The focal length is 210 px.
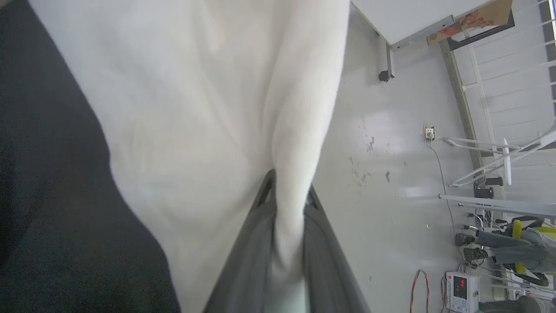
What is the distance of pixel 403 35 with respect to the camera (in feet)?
3.203

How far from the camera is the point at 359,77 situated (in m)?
1.054

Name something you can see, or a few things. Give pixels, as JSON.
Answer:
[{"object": "pale floor", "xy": [390, 152]}, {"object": "garment", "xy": [195, 109]}]

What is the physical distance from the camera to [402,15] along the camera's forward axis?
0.893m

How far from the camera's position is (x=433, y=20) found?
34.69 inches

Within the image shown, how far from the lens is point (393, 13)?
88.9 centimetres

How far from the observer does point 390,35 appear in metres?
0.991

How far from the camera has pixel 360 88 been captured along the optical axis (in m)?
1.042
